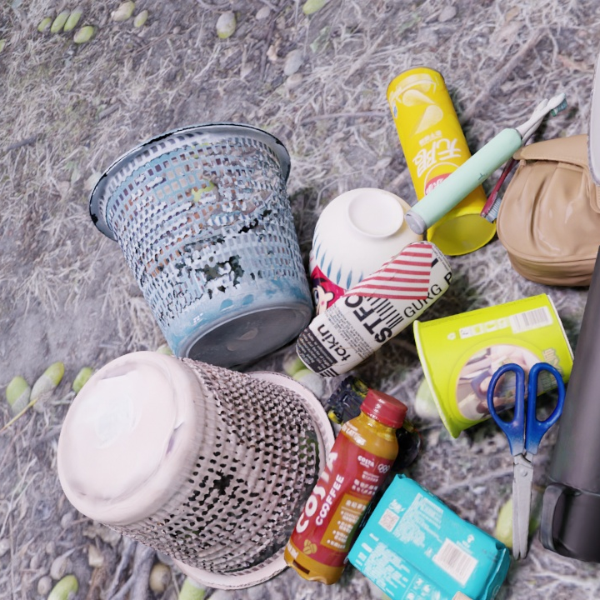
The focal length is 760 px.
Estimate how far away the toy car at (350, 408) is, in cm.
74.3
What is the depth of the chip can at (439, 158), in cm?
81.3
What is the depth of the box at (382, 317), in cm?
72.5
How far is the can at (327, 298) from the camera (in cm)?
80.5
